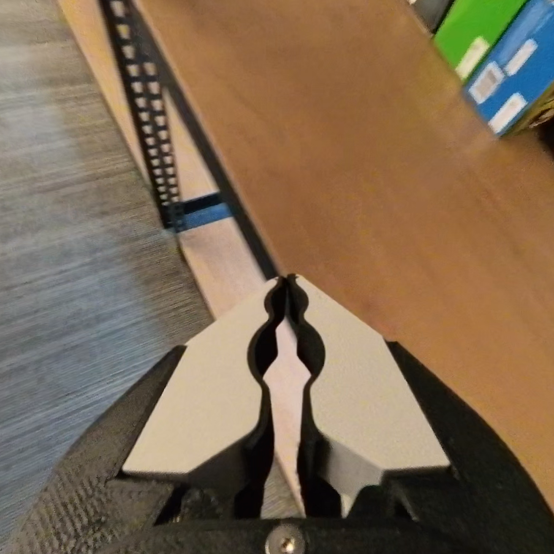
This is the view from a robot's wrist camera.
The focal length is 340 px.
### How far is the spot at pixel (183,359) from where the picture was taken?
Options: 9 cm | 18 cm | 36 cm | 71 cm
9 cm

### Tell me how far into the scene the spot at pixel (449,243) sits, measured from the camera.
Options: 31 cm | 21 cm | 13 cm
31 cm

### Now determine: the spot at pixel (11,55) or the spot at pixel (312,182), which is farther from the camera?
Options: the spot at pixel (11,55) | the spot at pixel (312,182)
the spot at pixel (11,55)

